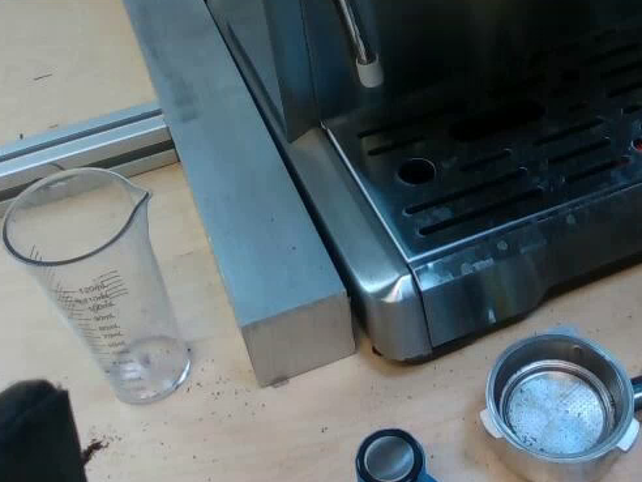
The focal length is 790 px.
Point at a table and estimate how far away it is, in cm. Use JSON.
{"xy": [269, 444], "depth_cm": 36.8}
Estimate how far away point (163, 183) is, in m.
0.492
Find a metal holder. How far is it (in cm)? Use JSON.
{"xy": [560, 406], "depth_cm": 35.0}
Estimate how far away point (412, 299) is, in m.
0.355
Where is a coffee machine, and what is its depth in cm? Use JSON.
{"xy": [530, 183], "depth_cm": 39.1}
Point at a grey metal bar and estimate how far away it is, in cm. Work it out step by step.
Position in the image: (236, 207)
Edge pixels: (177, 154), (263, 123)
Size in pixels = sqrt((263 - 177)**2 + (154 - 123)**2) = 91 px
Physical size ~ 5.0 cm
Depth = focal length * physical size / size in pixels = 790 * 5.0 / 91 = 43.4 cm
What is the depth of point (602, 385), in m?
0.346
